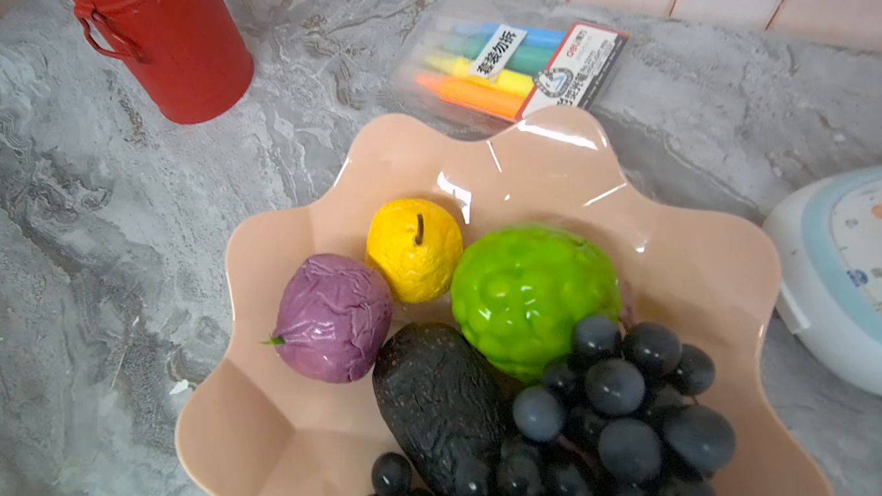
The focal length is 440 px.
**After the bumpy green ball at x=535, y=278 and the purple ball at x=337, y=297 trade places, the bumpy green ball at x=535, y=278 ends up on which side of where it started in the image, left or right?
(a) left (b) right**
a

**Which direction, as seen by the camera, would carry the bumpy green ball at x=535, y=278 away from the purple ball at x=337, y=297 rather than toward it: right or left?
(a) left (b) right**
b

